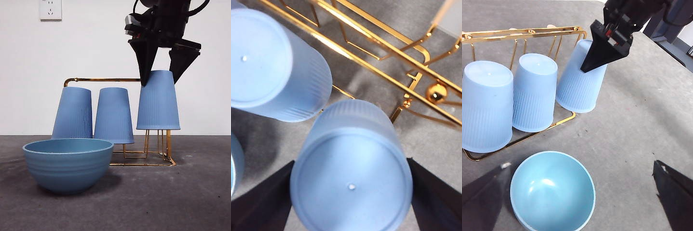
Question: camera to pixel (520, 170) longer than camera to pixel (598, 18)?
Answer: no

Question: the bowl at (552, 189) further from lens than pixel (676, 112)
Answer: no

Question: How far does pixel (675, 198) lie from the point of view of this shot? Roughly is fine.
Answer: It's 10 centimetres away.

